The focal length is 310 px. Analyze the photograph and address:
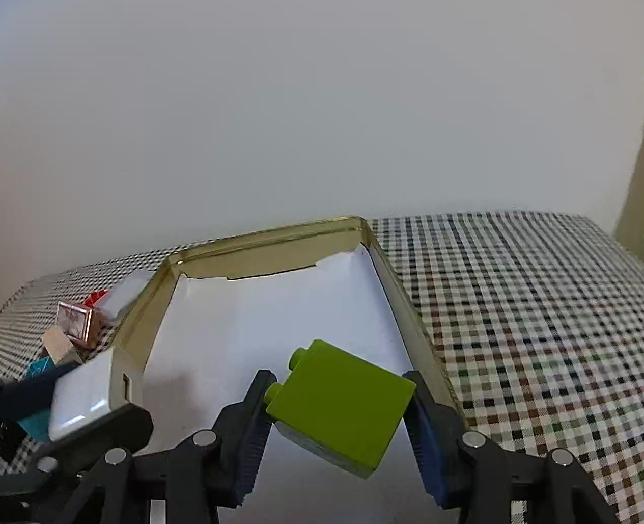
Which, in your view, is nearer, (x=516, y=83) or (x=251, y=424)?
(x=251, y=424)

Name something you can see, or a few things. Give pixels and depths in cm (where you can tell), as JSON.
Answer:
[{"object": "tray", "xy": [394, 282]}, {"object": "adapter", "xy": [83, 395]}, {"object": "lime-green toy brick", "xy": [343, 410], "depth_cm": 8.5}]

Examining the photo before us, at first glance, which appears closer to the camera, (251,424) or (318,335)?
(251,424)

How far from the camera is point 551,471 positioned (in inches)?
1.88

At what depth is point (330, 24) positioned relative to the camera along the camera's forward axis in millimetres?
286

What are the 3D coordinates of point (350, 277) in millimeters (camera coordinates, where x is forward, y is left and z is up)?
(268, -24, -13)

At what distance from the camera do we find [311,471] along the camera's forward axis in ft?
0.428

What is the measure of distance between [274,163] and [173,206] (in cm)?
17.3

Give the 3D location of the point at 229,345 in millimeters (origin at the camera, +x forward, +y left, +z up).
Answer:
(225, 71, -62)

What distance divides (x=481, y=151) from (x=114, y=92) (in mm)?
525

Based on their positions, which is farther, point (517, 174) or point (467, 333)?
point (517, 174)

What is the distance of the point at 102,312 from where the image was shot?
28.0cm

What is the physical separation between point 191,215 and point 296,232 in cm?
22.8

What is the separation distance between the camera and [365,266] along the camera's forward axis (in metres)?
0.274

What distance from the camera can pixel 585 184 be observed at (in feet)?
1.078

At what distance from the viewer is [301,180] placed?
0.396 metres

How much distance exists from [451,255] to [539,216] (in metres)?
0.186

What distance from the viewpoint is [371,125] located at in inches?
13.72
